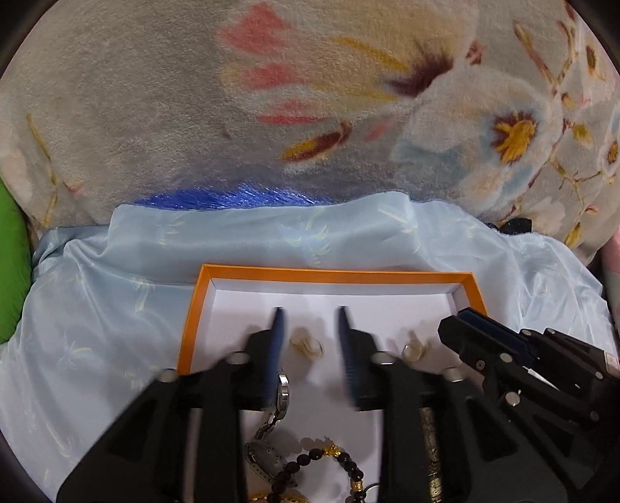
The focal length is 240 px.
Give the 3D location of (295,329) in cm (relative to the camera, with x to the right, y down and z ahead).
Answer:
(-1.0, 5.3, 15.6)

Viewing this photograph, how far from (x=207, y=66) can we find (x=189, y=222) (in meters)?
0.12

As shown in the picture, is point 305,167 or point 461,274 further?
point 305,167

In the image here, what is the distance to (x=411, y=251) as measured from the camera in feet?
0.55

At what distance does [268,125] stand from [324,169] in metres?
0.06

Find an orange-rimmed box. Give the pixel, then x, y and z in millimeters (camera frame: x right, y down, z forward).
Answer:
(194, 309), at (-72, 36, 133)

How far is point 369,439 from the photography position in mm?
112

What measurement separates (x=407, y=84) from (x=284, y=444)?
25.1cm

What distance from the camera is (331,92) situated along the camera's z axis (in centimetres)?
13.7

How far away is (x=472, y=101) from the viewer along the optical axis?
0.13 m

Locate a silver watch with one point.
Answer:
(279,394)

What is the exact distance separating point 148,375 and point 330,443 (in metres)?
0.14

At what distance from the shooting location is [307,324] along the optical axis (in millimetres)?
159

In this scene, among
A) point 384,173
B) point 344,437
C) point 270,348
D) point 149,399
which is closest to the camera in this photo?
point 149,399

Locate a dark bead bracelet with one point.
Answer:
(329, 464)

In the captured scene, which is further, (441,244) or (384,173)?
(384,173)

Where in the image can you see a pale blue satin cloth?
(97, 309)

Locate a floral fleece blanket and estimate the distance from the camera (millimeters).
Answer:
[155,116], 133 millimeters

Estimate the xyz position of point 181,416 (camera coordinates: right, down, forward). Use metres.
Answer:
(-0.043, 0.055, 0.056)

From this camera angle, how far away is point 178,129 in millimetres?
148

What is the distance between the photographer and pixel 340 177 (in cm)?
20.1

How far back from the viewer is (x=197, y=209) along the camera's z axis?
0.18m
